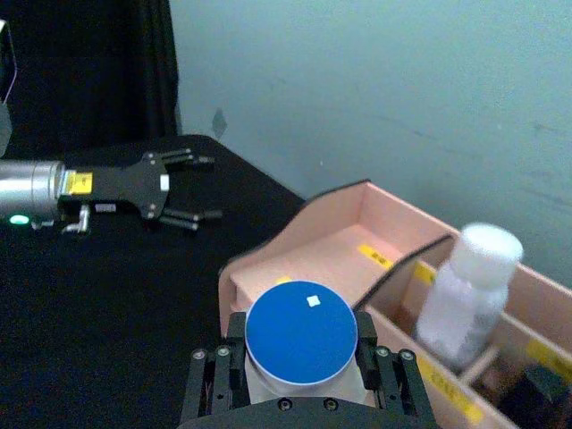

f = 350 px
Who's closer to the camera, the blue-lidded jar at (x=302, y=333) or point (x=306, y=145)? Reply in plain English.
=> The blue-lidded jar at (x=302, y=333), I think.
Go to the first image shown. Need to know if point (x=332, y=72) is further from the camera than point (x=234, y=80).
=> No.
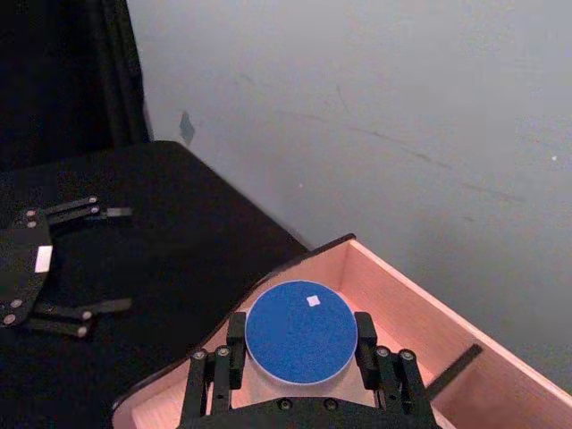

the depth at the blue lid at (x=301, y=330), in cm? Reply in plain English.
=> 14.5 cm.
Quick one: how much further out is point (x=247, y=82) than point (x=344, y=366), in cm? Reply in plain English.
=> Point (x=247, y=82) sits 32.9 cm further back.
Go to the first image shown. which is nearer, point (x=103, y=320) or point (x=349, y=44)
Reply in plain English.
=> It's point (x=103, y=320).
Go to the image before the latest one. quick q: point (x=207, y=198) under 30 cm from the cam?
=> No.
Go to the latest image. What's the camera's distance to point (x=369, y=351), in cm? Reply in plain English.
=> Roughly 14.3 cm.
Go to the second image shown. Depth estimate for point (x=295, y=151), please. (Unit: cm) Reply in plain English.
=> The camera is 43.4 cm from point (x=295, y=151).
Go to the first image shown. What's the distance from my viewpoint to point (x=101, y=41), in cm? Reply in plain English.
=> About 80.4 cm.
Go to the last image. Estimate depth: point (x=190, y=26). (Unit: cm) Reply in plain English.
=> It's about 54.0 cm away.
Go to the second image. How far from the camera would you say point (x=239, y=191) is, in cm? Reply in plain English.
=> It's about 59.4 cm away.
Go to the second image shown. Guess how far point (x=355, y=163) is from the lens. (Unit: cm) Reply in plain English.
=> Its depth is about 36.0 cm.
